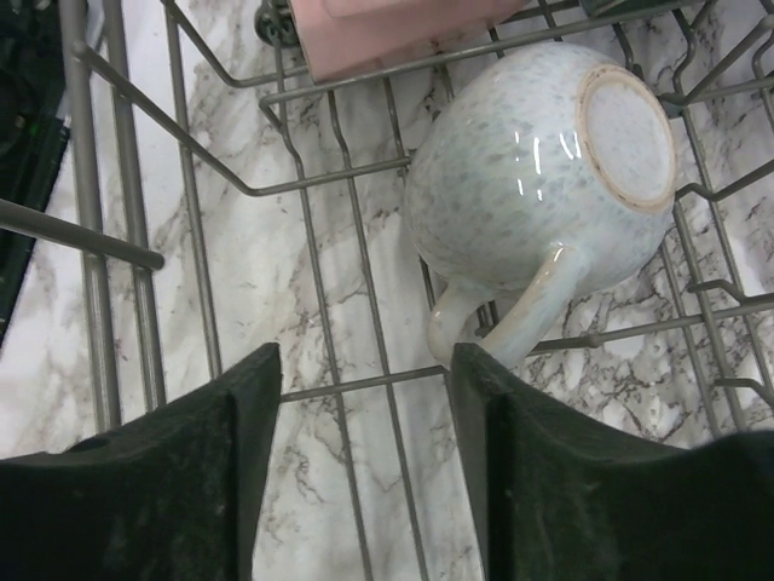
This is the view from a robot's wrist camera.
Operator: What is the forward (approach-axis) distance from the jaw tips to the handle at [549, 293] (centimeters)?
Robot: 1.5 cm
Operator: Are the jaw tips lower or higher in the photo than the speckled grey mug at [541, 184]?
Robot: lower
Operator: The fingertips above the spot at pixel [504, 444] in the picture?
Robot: yes
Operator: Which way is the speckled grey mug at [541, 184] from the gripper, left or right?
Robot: right
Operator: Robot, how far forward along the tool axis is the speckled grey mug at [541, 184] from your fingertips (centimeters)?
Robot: 3.7 cm
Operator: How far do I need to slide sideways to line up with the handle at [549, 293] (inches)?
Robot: 2.3 in to the right
